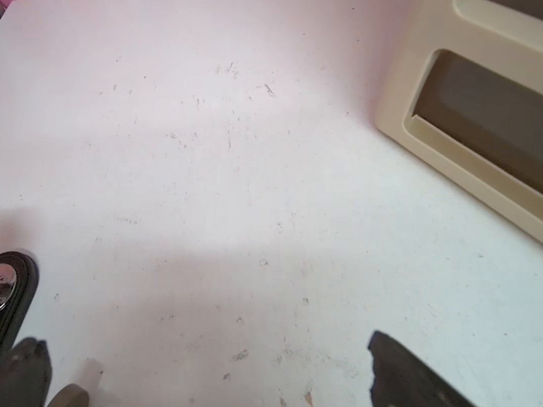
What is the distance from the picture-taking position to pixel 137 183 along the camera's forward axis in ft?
0.759

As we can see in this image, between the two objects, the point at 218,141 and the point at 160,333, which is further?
the point at 218,141

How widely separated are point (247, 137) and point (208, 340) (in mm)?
133

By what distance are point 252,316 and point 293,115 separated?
0.464 feet

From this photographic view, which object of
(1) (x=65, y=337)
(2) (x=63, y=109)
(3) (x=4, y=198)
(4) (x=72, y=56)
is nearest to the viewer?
(1) (x=65, y=337)

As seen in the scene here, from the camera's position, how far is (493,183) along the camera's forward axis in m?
0.213

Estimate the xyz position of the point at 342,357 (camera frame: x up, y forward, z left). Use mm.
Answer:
(-70, 186, -32)

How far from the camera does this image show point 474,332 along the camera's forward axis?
19.5 cm

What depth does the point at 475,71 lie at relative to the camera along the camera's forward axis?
178 mm

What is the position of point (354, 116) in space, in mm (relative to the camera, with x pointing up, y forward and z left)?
(61, 261, -58)

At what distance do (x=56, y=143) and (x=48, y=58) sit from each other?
0.393 feet

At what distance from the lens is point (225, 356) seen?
183 millimetres

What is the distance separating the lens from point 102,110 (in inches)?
10.42

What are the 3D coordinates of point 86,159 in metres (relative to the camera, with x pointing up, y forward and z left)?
(0.032, 0.240, 0.145)

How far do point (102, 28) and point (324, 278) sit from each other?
32.1 cm

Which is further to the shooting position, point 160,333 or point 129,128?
point 129,128

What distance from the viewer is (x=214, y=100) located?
26.9 centimetres

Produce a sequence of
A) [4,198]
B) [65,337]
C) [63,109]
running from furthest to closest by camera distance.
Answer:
[63,109] > [4,198] > [65,337]

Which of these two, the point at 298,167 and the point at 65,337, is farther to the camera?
the point at 298,167

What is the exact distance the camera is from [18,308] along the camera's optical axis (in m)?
0.179

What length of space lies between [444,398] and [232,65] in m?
0.266

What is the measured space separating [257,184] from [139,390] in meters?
0.131

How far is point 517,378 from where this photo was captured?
0.187m
